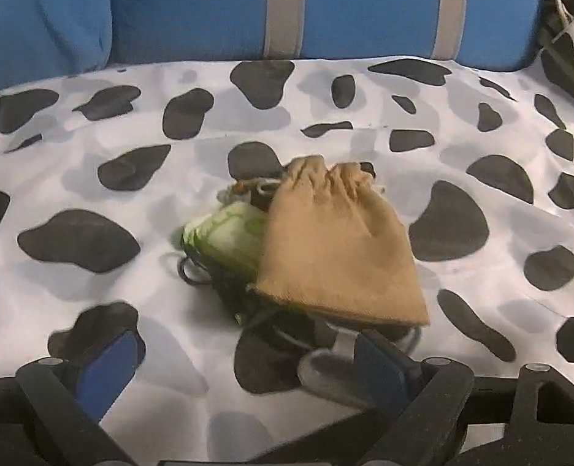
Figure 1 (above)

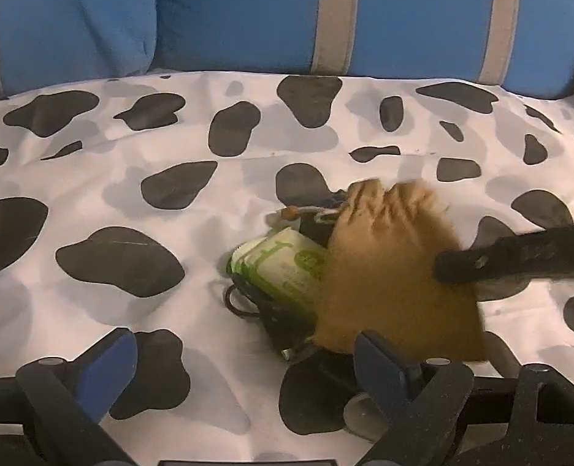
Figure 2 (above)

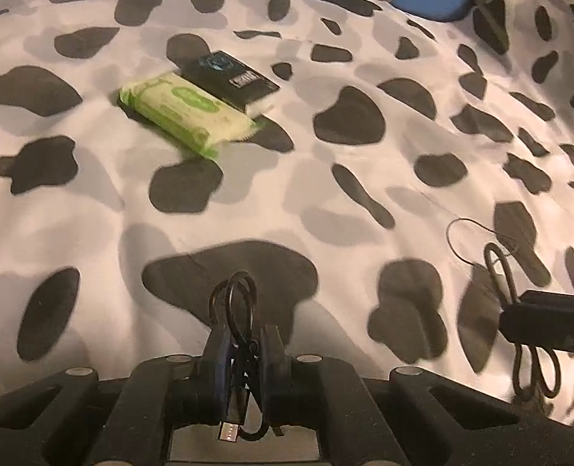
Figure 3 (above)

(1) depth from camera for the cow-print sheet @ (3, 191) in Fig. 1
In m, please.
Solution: Estimated at 0.30 m.
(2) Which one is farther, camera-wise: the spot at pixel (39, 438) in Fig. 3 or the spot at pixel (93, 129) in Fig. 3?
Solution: That would be the spot at pixel (93, 129) in Fig. 3.
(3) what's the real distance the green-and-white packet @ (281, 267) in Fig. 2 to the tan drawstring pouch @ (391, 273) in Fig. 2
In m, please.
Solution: I'd say 0.07 m.
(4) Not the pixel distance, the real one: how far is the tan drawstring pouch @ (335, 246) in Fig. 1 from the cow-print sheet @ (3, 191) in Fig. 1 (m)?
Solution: About 0.25 m apart.
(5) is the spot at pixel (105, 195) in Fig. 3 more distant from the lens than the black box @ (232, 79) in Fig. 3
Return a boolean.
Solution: False
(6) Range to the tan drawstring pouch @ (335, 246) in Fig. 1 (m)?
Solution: Around 0.26 m.
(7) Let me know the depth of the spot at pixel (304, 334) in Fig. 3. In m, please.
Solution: Depth: 0.26 m.
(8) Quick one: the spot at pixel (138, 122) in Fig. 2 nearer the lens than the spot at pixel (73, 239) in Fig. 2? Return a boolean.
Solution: False
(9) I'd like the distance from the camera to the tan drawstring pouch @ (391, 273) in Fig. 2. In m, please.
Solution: Around 0.25 m.
